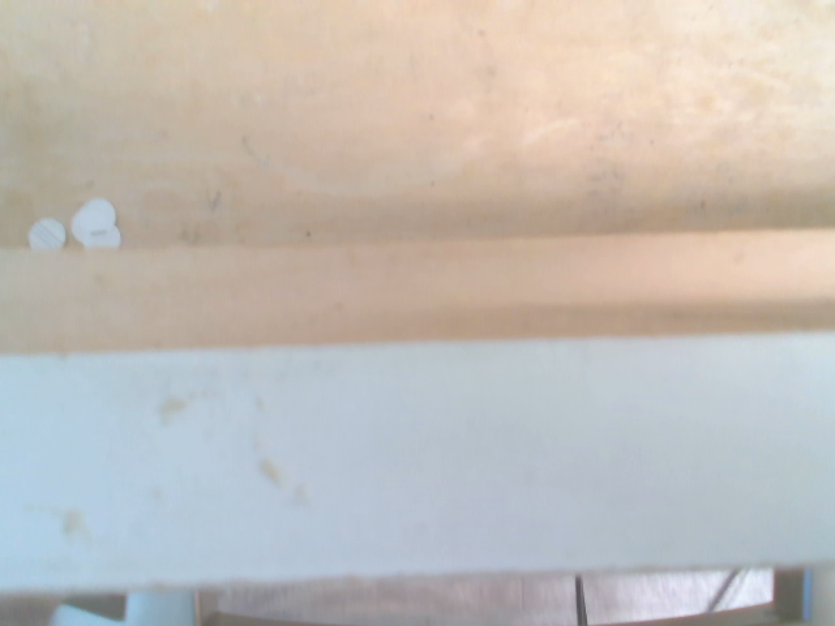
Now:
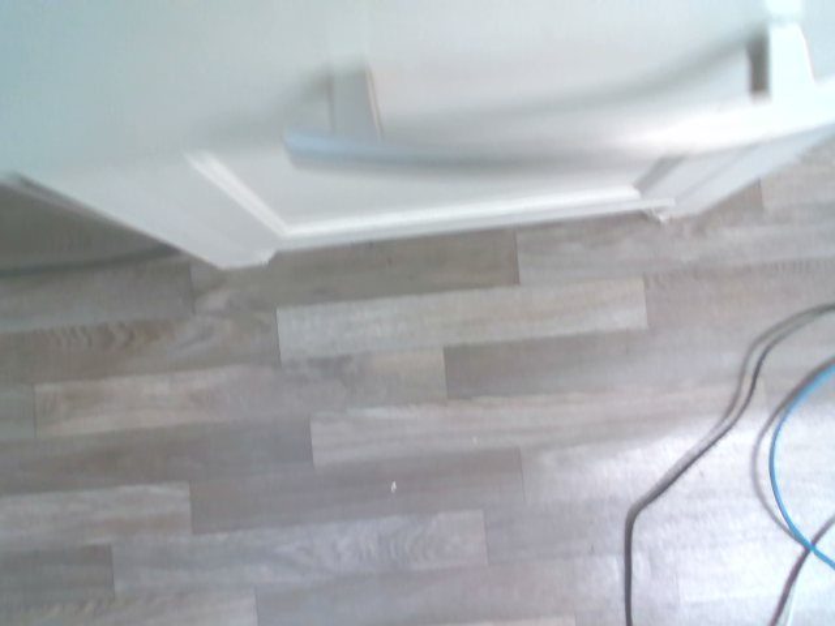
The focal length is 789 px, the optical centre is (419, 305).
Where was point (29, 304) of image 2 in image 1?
out of view
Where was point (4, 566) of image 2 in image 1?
out of view
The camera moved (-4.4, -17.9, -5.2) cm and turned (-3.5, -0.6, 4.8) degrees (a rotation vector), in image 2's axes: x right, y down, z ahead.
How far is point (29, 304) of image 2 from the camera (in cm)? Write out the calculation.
In image 1: out of view, so can't triangulate
Depth ≈ 100.6 cm
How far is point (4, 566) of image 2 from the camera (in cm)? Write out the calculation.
In image 1: out of view, so can't triangulate
Depth ≈ 99.4 cm
